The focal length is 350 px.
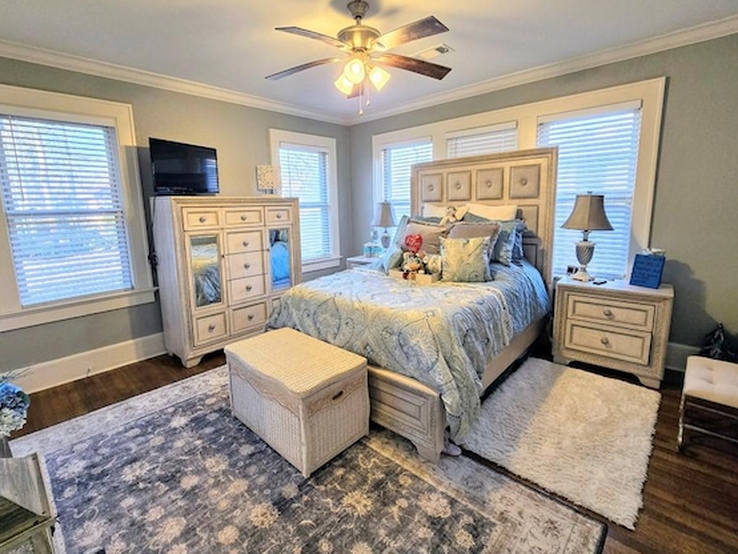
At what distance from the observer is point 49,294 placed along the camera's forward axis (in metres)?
2.71

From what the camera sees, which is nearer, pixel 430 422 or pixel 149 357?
pixel 430 422

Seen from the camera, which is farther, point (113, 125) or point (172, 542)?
point (113, 125)

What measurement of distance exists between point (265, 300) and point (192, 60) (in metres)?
2.18

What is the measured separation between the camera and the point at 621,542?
1518mm

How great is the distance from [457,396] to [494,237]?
1554 millimetres

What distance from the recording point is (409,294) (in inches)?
92.5

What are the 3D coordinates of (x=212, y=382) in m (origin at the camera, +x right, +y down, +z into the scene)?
(-1.26, 0.84, 2.81)

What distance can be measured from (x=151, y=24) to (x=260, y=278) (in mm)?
2141

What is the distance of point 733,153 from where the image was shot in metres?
2.54

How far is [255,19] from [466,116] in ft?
7.79

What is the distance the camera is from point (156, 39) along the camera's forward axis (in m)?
2.33

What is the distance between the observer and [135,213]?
304 cm

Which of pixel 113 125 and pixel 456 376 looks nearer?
pixel 456 376

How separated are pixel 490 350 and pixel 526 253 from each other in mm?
1493

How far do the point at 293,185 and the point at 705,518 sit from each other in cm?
426

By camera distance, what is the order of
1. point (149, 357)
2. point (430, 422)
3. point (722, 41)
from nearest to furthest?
point (430, 422), point (722, 41), point (149, 357)

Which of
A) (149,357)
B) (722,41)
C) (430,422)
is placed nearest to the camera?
(430,422)

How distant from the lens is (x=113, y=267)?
302cm

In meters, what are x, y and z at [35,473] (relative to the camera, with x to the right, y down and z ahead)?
(-0.90, 0.52, 0.93)

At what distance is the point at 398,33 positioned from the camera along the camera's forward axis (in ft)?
6.01

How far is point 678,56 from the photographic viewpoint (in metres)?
2.62

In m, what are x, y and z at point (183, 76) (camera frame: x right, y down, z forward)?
(-1.68, -1.82, 3.03)
